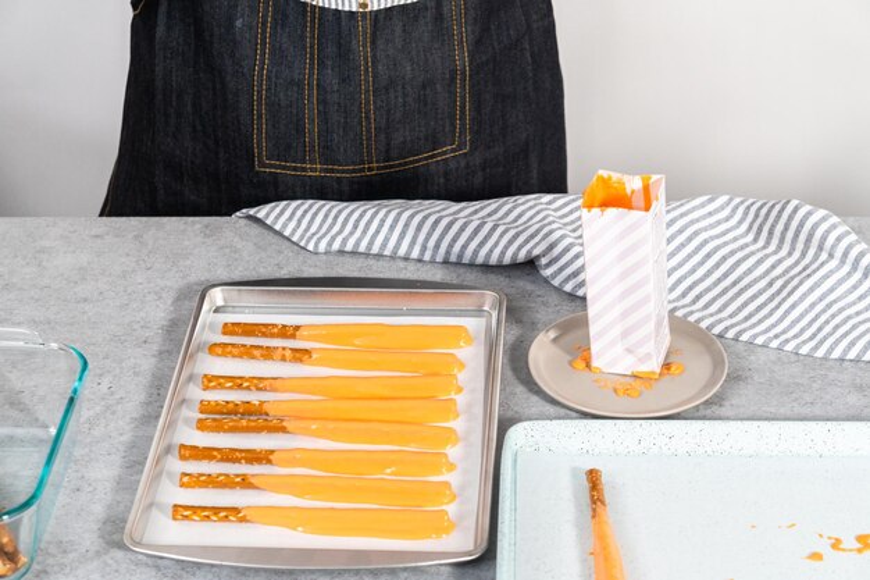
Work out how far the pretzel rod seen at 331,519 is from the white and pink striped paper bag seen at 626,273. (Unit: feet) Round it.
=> 1 foot
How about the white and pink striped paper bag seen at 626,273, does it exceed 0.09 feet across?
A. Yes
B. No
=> A.
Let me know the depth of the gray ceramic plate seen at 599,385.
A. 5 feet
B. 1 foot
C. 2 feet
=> A.
